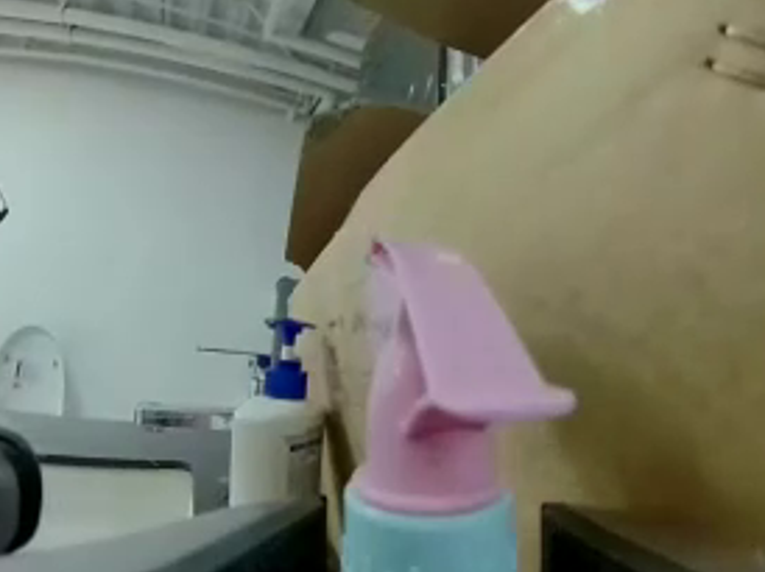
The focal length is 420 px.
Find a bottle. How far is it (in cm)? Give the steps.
Pixel: (275, 431)
Opposite edges: (235, 411), (319, 411)
Apparent size = 319 - 235 = 84 px
Physical size ≈ 5.4 cm
Distance from the camera = focal length · physical size / apparent size = 420 · 5.4 / 84 = 27.0 cm
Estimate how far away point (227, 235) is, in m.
2.305
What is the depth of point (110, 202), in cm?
196.4
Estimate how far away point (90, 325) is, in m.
1.851
